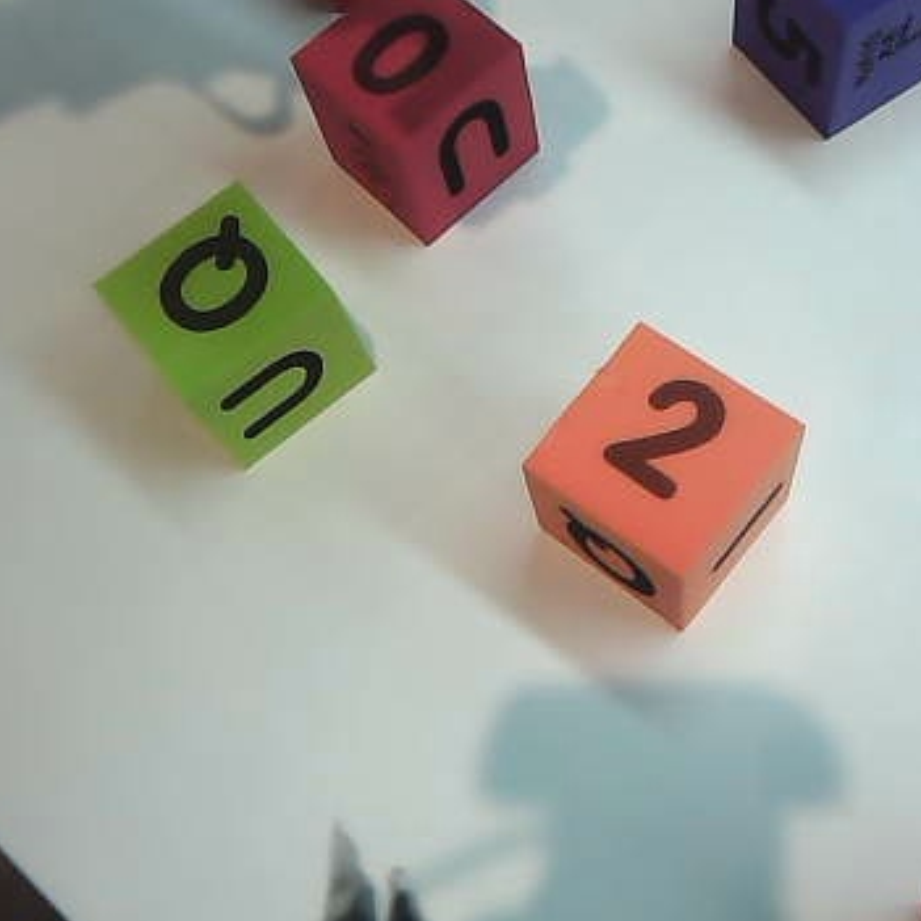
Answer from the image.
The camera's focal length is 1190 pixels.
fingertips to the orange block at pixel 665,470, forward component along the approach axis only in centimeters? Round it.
19 cm ahead.

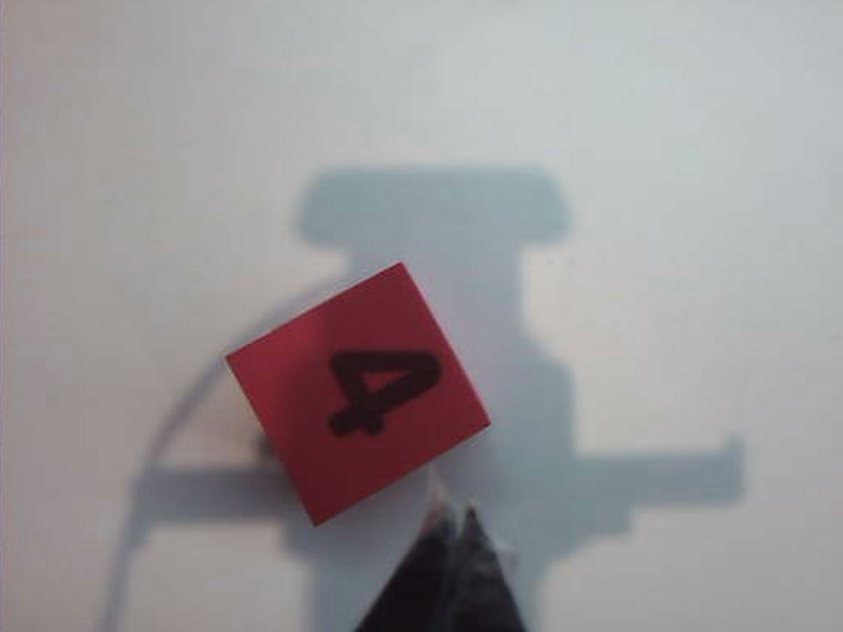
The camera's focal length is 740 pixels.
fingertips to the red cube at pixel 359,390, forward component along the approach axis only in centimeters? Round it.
8 cm ahead.

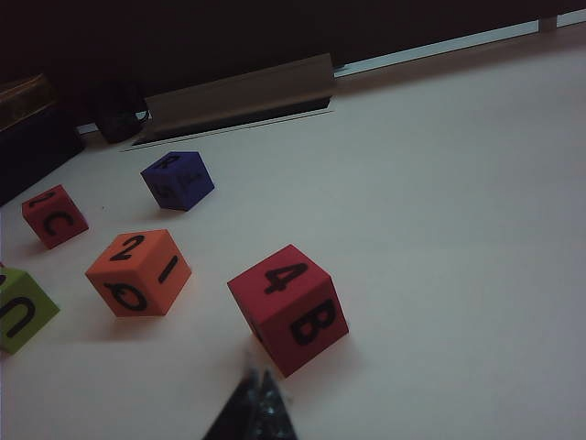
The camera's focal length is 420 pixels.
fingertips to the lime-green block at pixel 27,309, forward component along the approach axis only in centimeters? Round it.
20 cm ahead.

